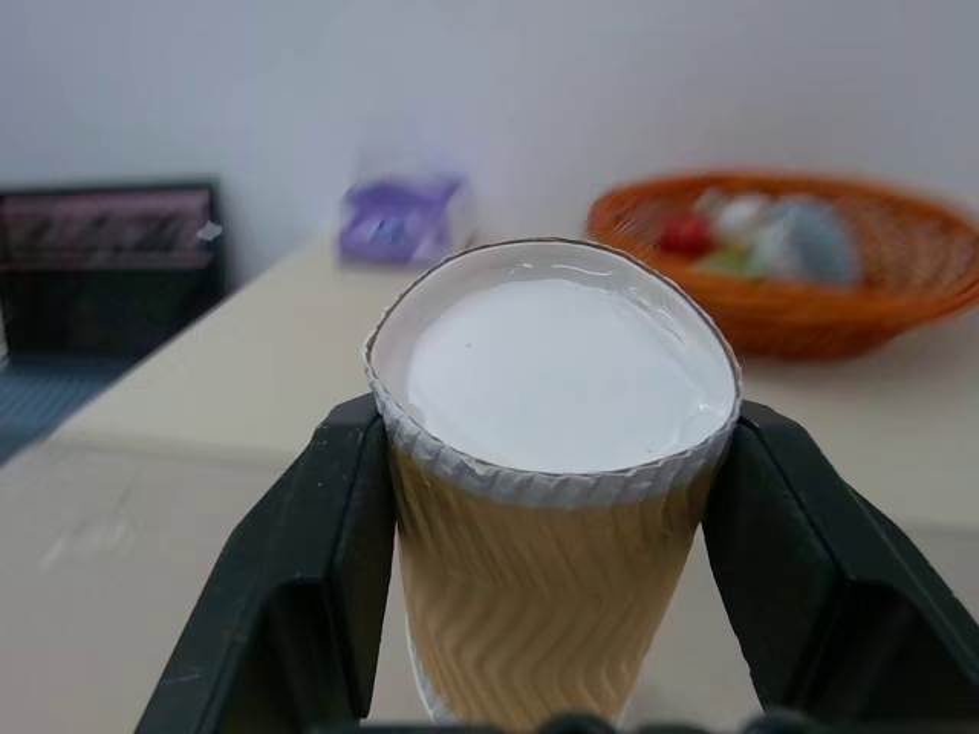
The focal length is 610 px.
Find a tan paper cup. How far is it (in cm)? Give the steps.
Position in the image: (556, 389)
Endpoints: (400, 504), (722, 453)
Size in pixels = √((722 − 400)² + (504 − 453)²) = 326 px
Actual size ≈ 4.5 cm
Distance = focal length × actual size / size in pixels = 610 × 4.5 / 326 = 8.4 cm
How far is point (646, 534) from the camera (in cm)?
7.9
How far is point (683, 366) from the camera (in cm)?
9.2
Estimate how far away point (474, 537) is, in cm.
7.8
